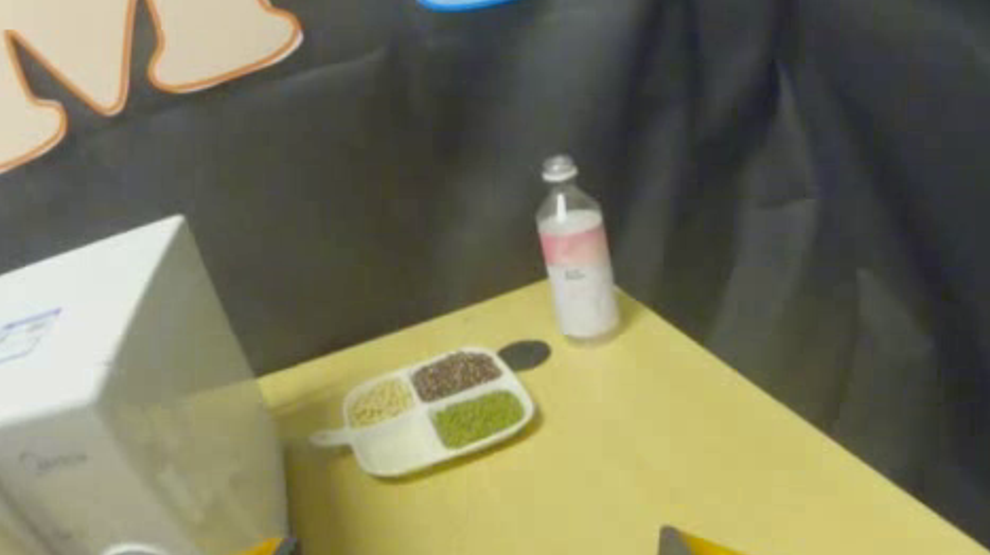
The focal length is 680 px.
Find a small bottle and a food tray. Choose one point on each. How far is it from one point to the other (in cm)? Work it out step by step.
Small bottle: at (575, 225), depth ~ 57.0 cm
Food tray: at (433, 412), depth ~ 56.1 cm
Offset across the image ~ 21.6 cm
Depth offset = 57.0 - 56.1 = 0.9 cm
Straight-line distance = sqrt(offset across the image**2 + depth offset**2) = sqrt(21.6**2 + 0.9**2) = 21.6 cm
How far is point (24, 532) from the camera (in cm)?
24.6
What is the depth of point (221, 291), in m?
0.661
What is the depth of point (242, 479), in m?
0.397
